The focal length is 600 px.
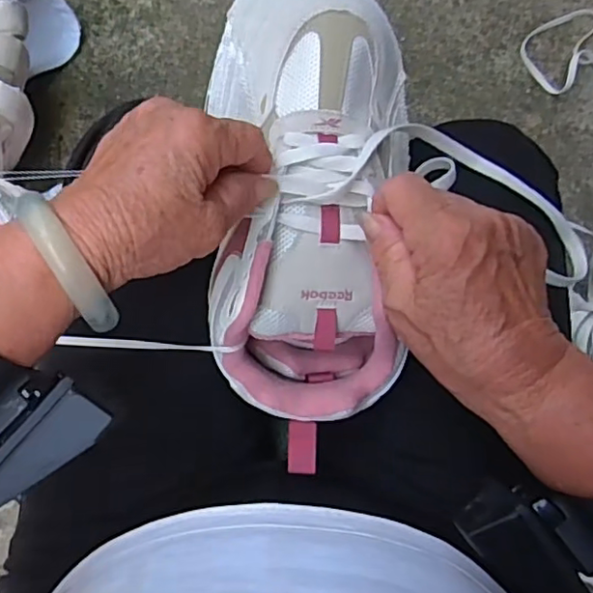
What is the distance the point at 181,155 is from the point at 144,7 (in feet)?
2.306

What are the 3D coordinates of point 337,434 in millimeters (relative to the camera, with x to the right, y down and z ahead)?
(26, 91, 400)

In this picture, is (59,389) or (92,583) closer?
(59,389)

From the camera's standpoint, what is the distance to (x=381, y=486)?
368mm

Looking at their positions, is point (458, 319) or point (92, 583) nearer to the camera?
point (458, 319)

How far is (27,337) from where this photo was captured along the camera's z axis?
0.231 metres

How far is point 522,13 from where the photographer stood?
0.828 metres

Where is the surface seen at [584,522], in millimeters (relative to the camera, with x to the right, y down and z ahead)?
(118, 93, 255)

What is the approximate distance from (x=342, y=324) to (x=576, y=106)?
0.648 m

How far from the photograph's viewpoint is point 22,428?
0.241 metres

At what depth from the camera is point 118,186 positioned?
0.802 ft

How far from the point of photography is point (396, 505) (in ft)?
1.162

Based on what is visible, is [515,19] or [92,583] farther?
[515,19]

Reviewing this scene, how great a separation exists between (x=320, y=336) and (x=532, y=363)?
11.5 centimetres

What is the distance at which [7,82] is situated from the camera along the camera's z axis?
69.1 centimetres

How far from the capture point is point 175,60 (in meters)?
0.835

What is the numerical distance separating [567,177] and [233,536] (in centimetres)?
69.8

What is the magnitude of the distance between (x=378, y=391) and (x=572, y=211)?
579mm

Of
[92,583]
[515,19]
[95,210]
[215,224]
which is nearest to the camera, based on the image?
[95,210]

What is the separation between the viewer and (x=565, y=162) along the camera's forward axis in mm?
821

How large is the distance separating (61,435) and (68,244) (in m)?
0.079

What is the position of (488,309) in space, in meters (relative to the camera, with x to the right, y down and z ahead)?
(0.079, 0.005, 0.256)

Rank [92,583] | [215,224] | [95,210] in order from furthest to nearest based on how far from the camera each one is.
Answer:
[92,583]
[215,224]
[95,210]
